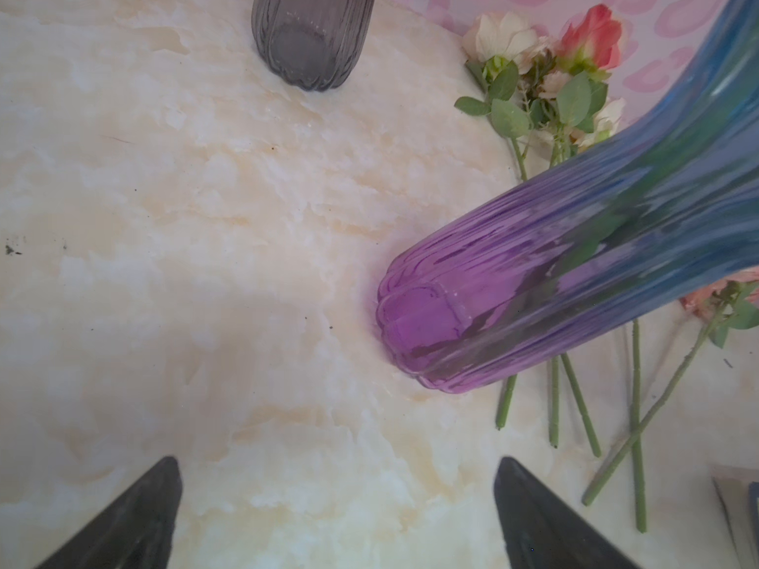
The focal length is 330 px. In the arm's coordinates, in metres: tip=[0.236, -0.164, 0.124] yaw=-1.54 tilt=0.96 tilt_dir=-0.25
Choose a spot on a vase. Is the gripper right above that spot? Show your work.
Vase: at (309, 29)
Where the gripper would land: (256, 466)
Offset right in the image ≈ 0.006 m
Offset up in the image ≈ 0.309 m
Image right, in the arm's axes = (cos(yaw), sin(yaw)) = (cos(-1.54), sin(-1.54)) = (0.031, -1.000)
Image up, in the arm's axes = (-sin(yaw), cos(yaw)) = (1.000, 0.031)
Move = offset right × image right + offset up × image up = 0.006 × (0.031, -1.000) + 0.309 × (1.000, 0.031) = (0.309, 0.004) m
New position = tip + move = (0.236, -0.164) + (0.309, 0.004) = (0.545, -0.160) m
Distance to move = √(0.309² + 0.004²) = 0.309 m
Lined up (within 0.02 m)? 0.309 ≥ 0.02, so no
